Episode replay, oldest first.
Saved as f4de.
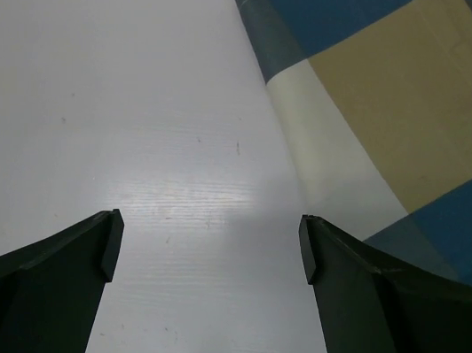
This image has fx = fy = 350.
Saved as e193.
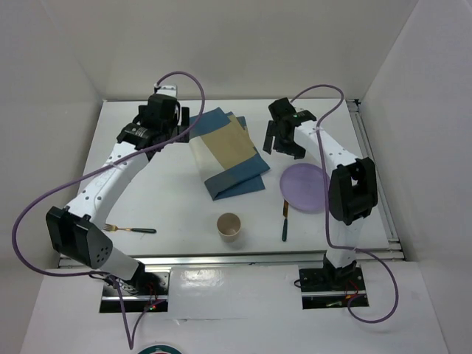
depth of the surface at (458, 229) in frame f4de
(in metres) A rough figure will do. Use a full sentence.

The picture puts the surface at (458, 229) in frame f4de at a depth of 0.36 metres.

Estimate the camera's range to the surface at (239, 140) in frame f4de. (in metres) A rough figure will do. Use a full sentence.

The camera is separated from the surface at (239, 140) in frame f4de by 0.40 metres.

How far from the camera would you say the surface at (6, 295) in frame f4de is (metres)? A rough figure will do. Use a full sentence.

The z-distance from the camera to the surface at (6, 295) in frame f4de is 0.07 metres.

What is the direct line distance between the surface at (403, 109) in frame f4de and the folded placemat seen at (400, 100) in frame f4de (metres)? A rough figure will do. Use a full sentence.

Taking depth into account, the surface at (403, 109) in frame f4de and the folded placemat seen at (400, 100) in frame f4de are 0.01 metres apart.

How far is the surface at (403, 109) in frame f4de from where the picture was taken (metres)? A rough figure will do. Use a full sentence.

The depth of the surface at (403, 109) in frame f4de is 0.38 metres.

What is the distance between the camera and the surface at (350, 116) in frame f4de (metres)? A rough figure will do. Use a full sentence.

The surface at (350, 116) in frame f4de lies at roughly 0.39 metres from the camera.

